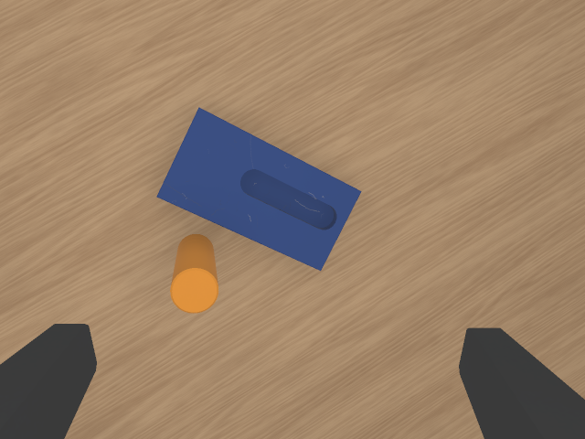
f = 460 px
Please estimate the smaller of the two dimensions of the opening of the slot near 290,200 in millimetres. about 16 millimeters
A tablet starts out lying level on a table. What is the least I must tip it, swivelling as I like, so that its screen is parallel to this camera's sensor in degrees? about 16 deg
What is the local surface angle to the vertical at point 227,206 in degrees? about 90 deg
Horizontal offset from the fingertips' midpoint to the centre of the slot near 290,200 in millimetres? about 39 millimeters
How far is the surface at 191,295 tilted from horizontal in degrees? about 0 deg
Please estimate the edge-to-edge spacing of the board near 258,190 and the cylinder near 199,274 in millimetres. about 12 millimeters
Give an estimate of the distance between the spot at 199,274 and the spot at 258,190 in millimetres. about 84 millimeters
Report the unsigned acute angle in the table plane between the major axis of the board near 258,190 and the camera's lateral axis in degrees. about 27 deg
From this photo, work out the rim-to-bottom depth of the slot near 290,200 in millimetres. about 7 millimeters
